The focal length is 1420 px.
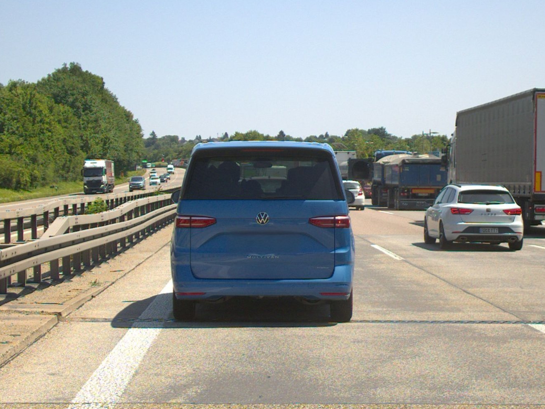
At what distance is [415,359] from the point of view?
11516 millimetres

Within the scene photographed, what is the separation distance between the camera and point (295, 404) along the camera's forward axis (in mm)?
9293

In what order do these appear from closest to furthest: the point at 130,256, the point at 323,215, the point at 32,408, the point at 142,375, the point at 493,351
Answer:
the point at 32,408, the point at 142,375, the point at 493,351, the point at 323,215, the point at 130,256

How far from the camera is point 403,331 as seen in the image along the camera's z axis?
13.7m

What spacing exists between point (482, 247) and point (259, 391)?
68.9ft

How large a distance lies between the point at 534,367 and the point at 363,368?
133cm

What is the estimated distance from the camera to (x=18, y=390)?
9.78 meters

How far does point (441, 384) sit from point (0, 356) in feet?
11.2

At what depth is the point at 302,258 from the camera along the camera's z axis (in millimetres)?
13819

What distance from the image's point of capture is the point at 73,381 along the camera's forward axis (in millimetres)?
10172

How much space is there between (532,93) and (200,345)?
94.4 ft

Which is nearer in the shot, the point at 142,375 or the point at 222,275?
the point at 142,375

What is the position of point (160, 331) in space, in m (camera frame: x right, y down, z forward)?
(-1.06, 1.20, 13.44)

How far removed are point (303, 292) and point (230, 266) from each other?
76cm

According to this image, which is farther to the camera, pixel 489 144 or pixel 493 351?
pixel 489 144

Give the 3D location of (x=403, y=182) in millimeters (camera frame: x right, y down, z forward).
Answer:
(7121, -1188, 77317)

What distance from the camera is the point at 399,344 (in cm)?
1257

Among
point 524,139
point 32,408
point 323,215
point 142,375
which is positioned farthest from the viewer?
point 524,139

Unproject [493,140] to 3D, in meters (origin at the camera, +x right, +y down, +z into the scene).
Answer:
(7.15, -2.06, 45.94)

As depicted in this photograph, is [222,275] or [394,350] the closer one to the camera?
[394,350]

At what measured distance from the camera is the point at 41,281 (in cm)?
1906

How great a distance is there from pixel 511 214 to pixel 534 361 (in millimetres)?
18152

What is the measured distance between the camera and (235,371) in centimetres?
1084
